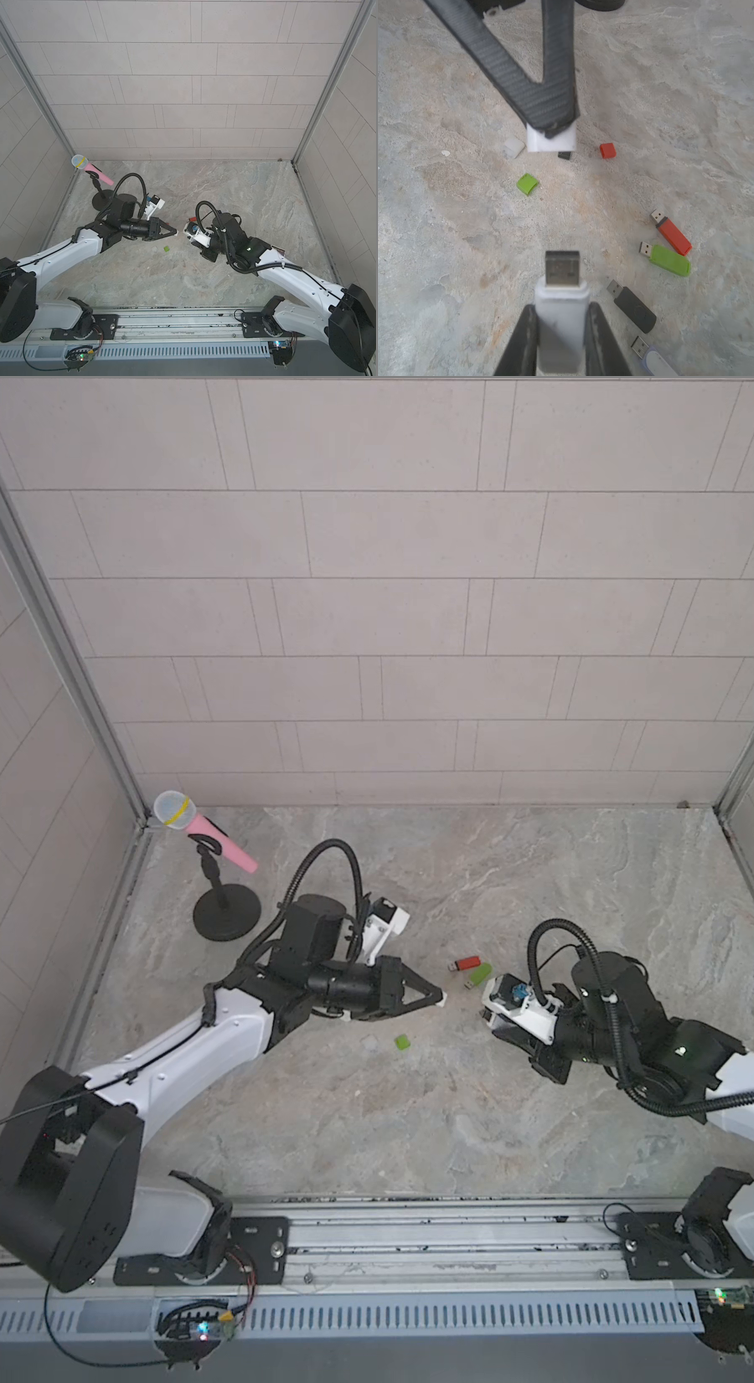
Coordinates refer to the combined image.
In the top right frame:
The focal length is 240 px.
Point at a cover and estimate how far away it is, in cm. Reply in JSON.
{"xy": [552, 141], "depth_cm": 8.9}
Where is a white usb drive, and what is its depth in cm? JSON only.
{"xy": [560, 306], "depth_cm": 8.3}
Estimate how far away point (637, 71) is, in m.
0.38
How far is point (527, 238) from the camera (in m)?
0.25
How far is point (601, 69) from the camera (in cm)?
37.0
